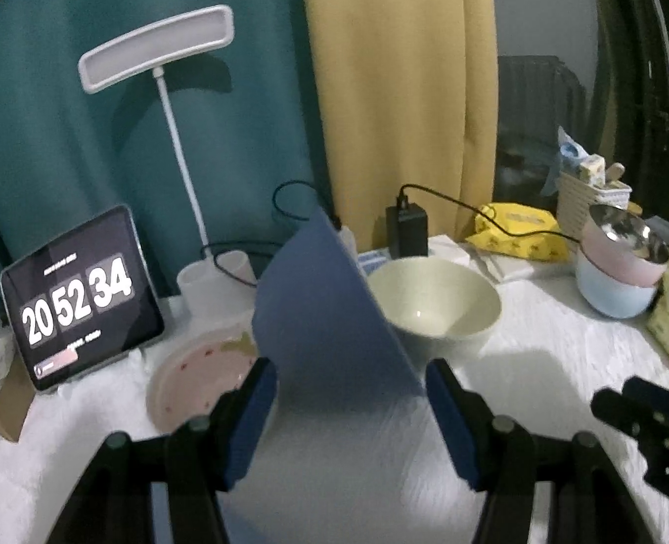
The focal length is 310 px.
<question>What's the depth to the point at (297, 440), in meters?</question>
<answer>Approximately 0.215 meters</answer>
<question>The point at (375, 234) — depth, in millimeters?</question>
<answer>Approximately 394 millimeters</answer>
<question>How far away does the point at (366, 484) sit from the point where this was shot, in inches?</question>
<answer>Approximately 6.9 inches</answer>
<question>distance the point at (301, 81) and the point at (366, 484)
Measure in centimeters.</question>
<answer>Approximately 40.8 centimeters</answer>
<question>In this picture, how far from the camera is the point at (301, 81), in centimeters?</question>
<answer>Approximately 31.1 centimeters</answer>
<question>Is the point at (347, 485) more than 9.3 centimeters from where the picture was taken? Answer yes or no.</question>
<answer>Yes</answer>
